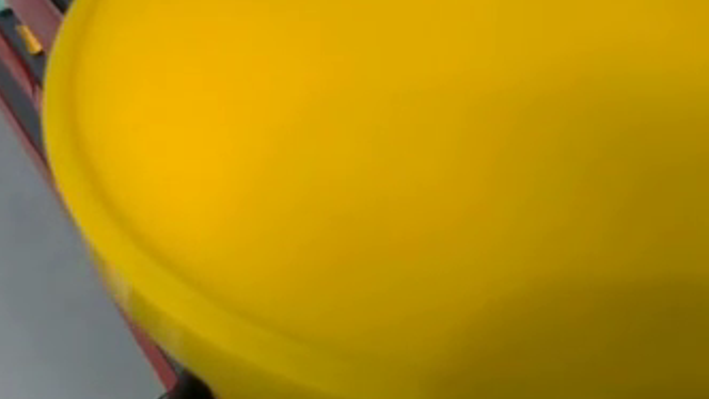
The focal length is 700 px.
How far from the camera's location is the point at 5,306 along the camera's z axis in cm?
153.8

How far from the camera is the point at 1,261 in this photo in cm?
162.4

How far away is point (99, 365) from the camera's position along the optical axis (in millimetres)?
1410

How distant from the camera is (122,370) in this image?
4.576 ft

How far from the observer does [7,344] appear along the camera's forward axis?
147.5cm

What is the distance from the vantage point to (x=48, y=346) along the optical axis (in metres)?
1.457

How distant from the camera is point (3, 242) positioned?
1.658 m

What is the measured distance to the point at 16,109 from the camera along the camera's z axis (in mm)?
1808
